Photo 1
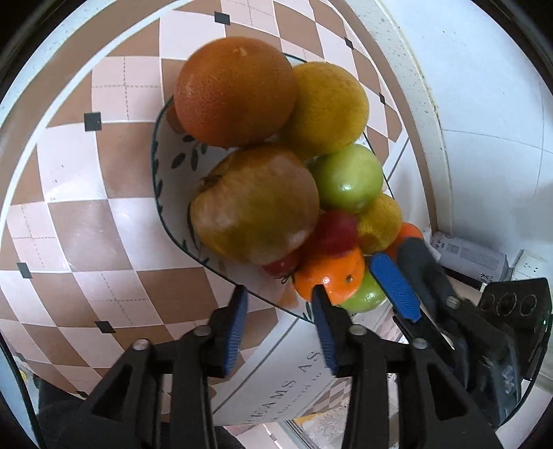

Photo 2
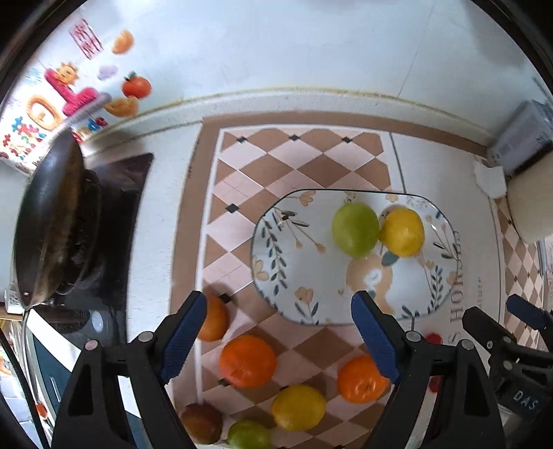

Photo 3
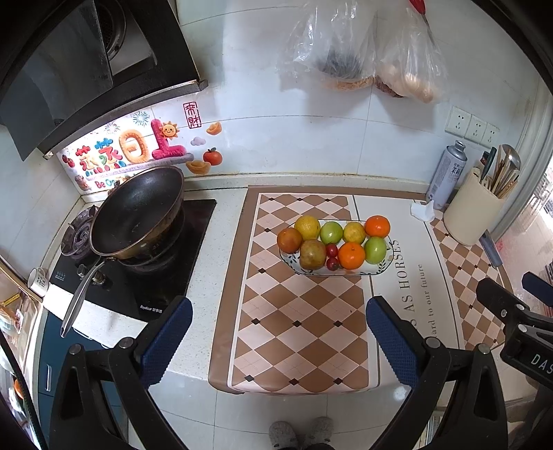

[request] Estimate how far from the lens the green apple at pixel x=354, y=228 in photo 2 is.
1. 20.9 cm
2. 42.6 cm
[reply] 1
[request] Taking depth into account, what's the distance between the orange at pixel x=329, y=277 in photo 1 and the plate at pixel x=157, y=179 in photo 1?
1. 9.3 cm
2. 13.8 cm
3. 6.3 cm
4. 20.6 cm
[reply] 2
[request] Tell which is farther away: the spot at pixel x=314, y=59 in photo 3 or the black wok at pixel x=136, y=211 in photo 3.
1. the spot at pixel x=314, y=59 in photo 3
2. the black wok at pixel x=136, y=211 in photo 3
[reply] 2
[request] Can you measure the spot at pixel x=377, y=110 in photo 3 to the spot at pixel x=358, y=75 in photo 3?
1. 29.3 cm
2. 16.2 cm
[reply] 2
